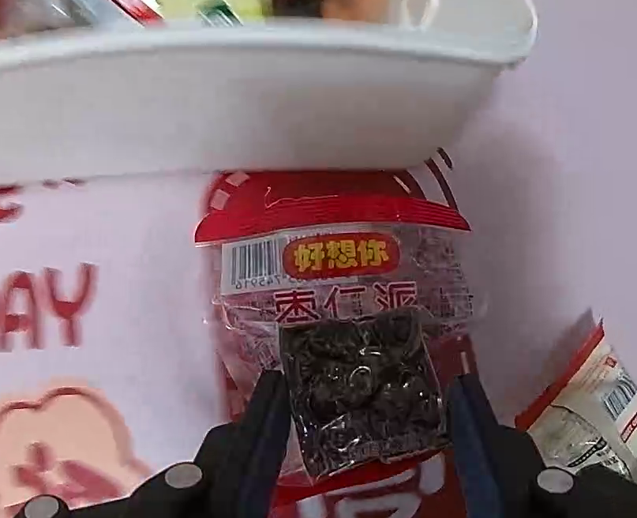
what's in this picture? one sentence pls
A two-fingered black gripper is over a clear and red snack packet on a pale printed surface, with a white container at the top and another small packet at the right.

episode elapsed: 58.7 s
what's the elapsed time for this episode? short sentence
The elapsed time is 58.7 s.

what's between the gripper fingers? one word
Packet

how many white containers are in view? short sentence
There is one white container in view.

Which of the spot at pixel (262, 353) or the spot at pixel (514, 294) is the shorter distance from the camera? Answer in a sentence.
Between the spot at pixel (262, 353) and the spot at pixel (514, 294), the one closer to the camera is the spot at pixel (262, 353).

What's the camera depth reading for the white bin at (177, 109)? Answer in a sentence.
In this image, the depth of the white bin at (177, 109) is roughly 13.4 centimetres.

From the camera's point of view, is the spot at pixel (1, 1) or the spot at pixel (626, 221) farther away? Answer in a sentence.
Between the spot at pixel (626, 221) and the spot at pixel (1, 1), the more distant from the lens is the spot at pixel (626, 221).

